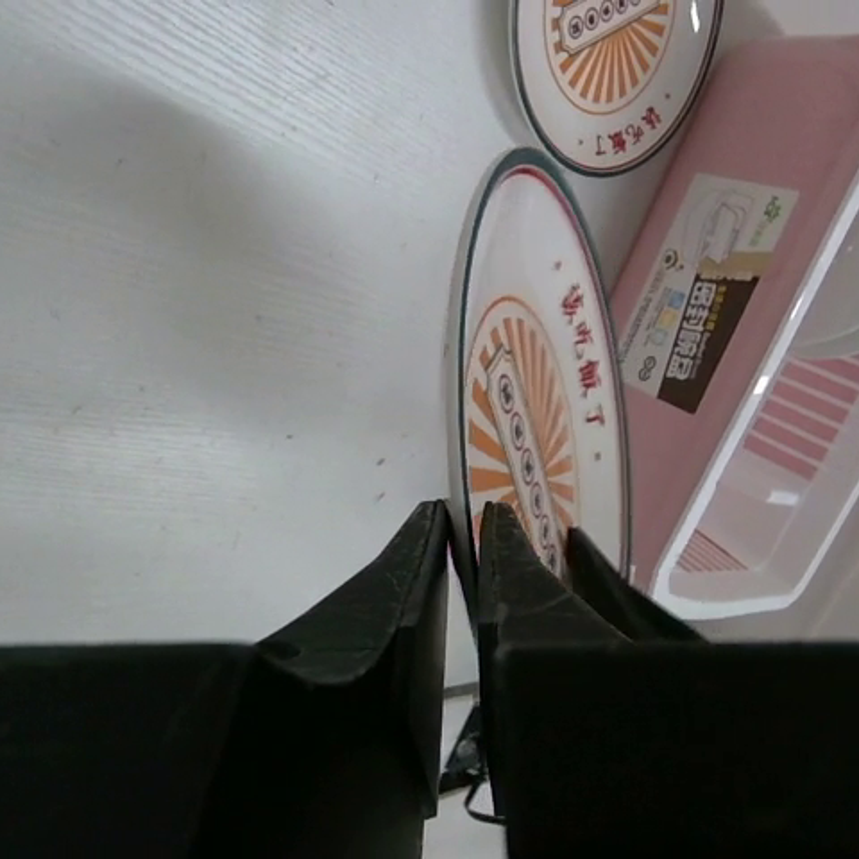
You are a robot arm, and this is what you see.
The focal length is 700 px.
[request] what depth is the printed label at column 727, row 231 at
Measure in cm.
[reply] 45.0 centimeters
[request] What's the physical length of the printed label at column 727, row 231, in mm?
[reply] 148 millimeters
